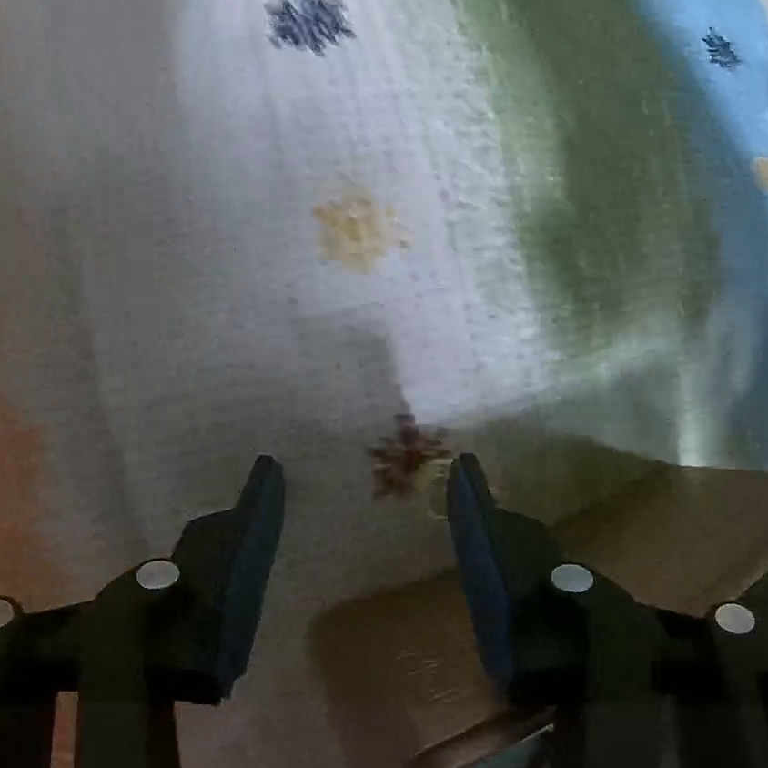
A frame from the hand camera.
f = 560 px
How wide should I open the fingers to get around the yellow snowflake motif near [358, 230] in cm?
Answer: 2.1 centimetres
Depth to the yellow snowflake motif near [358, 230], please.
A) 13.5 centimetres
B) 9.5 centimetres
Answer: A)
